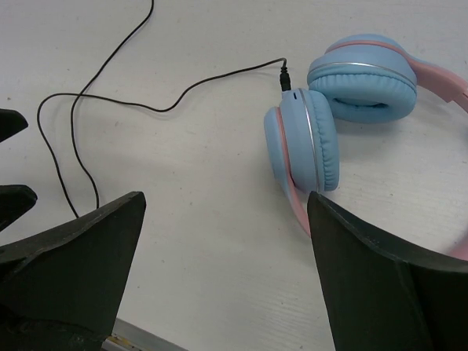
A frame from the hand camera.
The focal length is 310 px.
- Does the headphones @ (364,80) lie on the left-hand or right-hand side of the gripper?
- Right.
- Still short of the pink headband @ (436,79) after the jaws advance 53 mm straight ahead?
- Yes.
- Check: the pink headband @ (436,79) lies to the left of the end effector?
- No.
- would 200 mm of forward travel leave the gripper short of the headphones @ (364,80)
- No.
